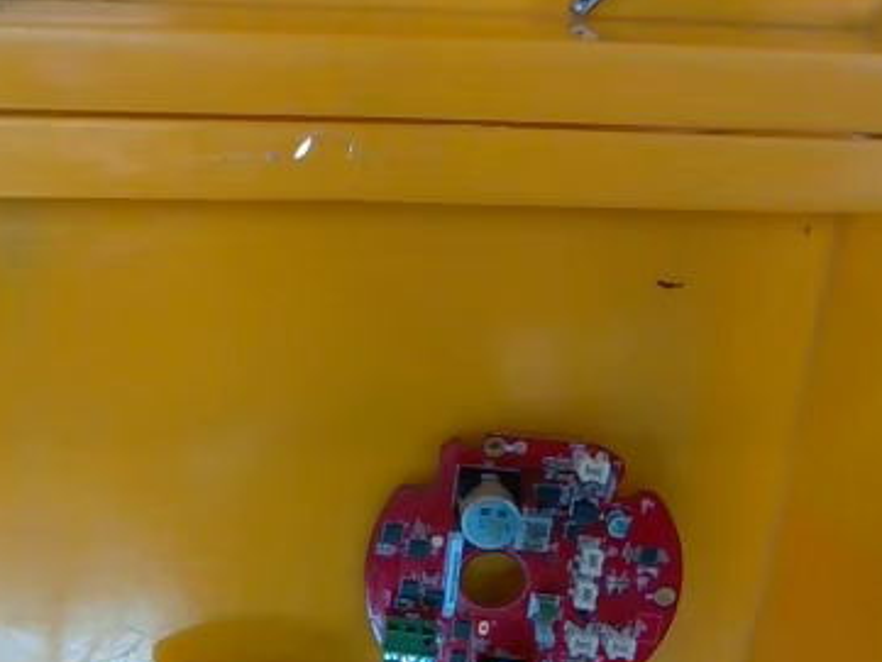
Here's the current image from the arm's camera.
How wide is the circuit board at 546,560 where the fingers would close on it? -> 9.1 centimetres
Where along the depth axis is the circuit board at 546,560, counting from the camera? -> 27.8 centimetres
